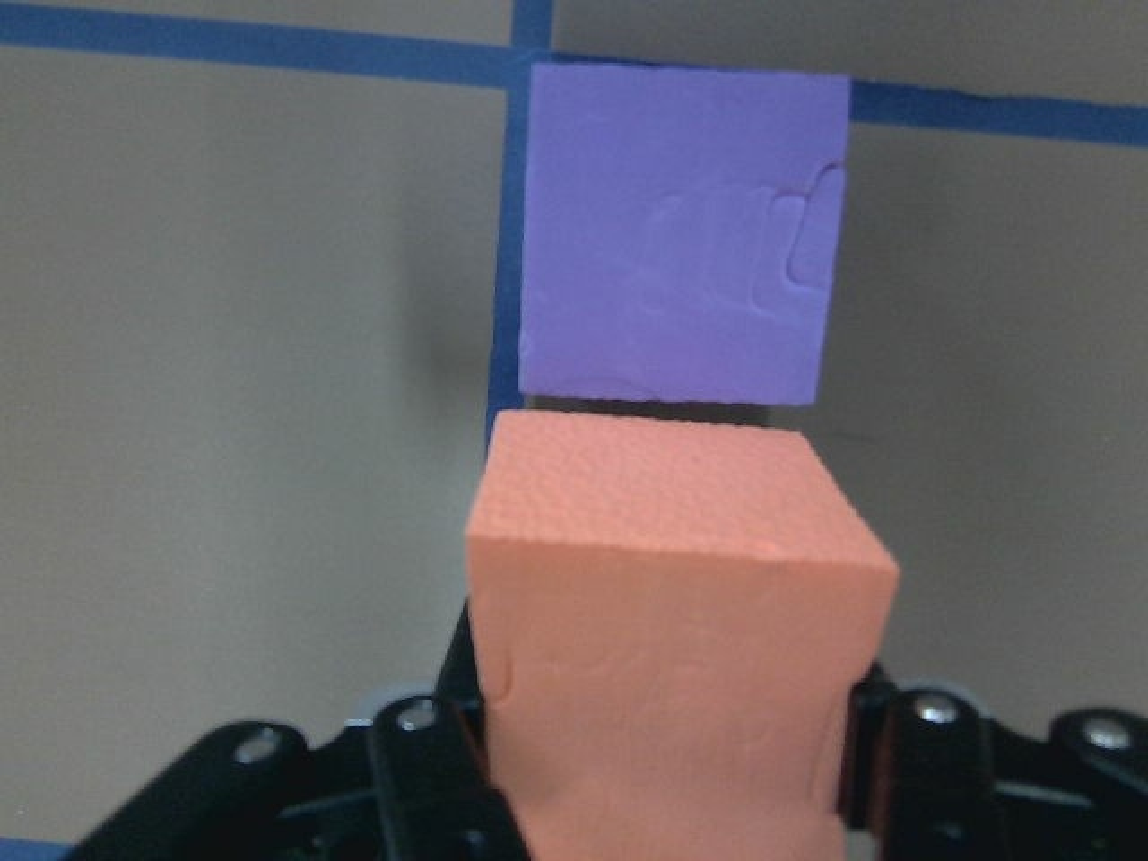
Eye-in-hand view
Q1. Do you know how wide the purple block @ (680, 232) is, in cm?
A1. Something like 5.8 centimeters.

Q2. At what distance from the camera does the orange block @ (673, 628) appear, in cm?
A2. Close to 11.7 centimeters.

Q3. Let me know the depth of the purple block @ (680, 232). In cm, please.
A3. It's 15.5 centimeters away.

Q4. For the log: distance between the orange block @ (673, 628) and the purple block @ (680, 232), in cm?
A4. The distance is about 7.5 centimeters.

